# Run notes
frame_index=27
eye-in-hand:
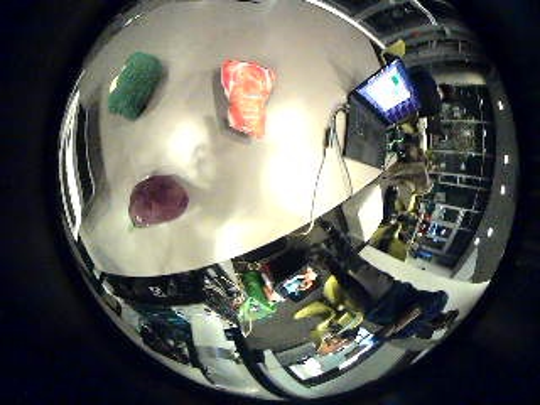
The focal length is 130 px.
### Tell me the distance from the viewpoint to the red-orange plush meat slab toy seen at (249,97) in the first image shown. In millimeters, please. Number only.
195

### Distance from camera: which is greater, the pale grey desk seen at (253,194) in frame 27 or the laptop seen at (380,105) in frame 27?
laptop

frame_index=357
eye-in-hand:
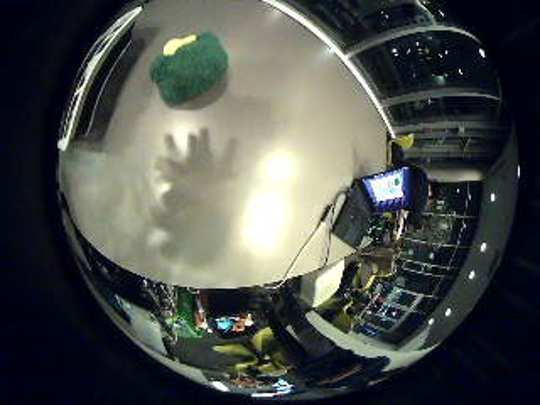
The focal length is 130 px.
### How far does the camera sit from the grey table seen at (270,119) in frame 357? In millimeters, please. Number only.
294

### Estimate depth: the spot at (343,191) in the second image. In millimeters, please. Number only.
467

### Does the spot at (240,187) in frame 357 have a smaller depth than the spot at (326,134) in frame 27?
yes

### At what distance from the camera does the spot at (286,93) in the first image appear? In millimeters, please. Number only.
305

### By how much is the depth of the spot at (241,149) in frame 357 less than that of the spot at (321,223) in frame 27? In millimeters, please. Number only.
875

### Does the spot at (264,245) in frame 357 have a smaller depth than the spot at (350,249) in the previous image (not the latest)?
yes

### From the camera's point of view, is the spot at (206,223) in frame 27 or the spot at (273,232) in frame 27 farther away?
spot at (273,232) in frame 27

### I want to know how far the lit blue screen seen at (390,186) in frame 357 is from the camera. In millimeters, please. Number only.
461

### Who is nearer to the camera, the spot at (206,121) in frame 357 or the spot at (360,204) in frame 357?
spot at (206,121) in frame 357

